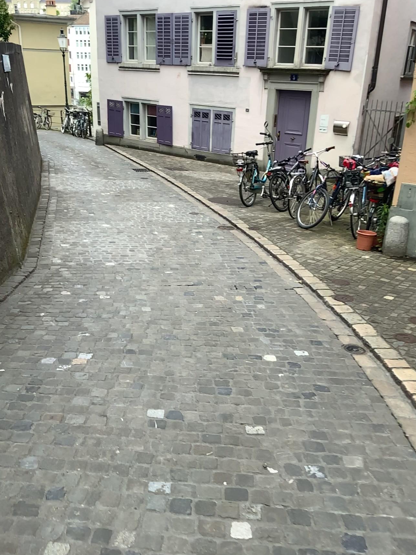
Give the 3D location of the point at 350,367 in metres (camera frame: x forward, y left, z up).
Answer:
(3.62, -1.00, -0.63)

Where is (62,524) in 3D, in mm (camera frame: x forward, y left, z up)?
(1994, 565, -956)

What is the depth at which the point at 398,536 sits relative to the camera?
2074 mm

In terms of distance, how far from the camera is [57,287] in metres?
4.75

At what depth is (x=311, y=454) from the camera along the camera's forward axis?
8.48 feet

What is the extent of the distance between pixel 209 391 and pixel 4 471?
1.26 meters

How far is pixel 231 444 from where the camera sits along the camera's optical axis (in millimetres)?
2615

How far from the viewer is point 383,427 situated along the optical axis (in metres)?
2.88

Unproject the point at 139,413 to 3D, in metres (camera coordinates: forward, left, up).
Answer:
(2.83, 0.38, -0.74)

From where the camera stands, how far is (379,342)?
4011 mm

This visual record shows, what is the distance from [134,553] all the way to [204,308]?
108 inches

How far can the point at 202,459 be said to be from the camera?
2481 mm

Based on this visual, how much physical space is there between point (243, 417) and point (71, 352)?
133cm

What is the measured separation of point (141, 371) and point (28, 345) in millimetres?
884

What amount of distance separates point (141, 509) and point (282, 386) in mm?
1408

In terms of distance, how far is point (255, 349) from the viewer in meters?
3.79

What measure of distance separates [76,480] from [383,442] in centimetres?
159

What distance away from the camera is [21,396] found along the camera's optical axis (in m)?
2.92
